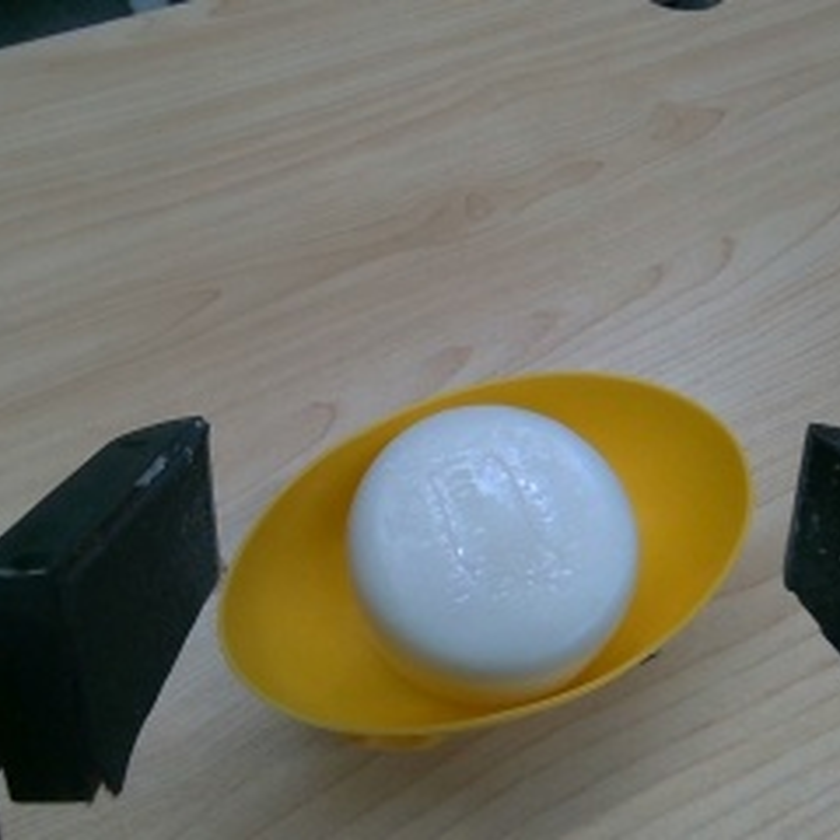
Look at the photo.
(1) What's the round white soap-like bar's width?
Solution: The round white soap-like bar has a width of 6.0 cm.
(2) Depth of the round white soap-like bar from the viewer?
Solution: The z-distance from the camera to the round white soap-like bar is 16.4 cm.
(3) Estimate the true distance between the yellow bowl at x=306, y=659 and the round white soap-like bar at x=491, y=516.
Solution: Straight-line distance, the yellow bowl at x=306, y=659 to the round white soap-like bar at x=491, y=516: 5.4 cm.
